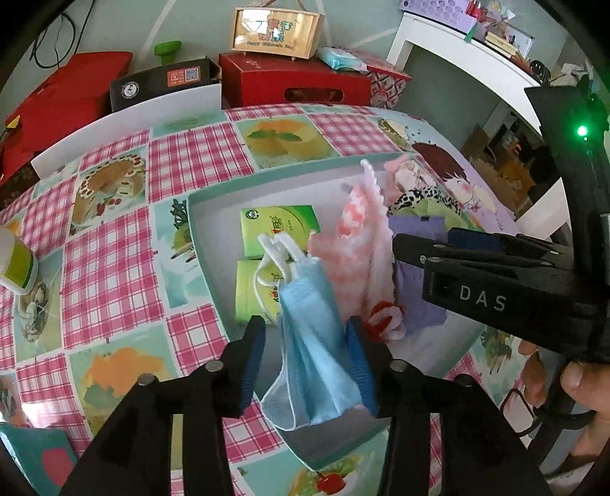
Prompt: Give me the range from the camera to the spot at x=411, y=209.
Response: 18.5cm

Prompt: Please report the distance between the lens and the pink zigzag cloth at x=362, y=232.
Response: 16.6cm

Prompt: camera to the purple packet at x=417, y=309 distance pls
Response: 17.3cm

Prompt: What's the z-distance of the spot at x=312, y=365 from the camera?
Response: 11.3cm

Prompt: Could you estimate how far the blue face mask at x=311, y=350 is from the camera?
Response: 11.2cm

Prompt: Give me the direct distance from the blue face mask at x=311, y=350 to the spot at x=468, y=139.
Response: 186.8cm

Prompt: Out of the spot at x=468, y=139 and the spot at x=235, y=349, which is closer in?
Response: The spot at x=235, y=349

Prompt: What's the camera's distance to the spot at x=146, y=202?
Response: 20.0cm

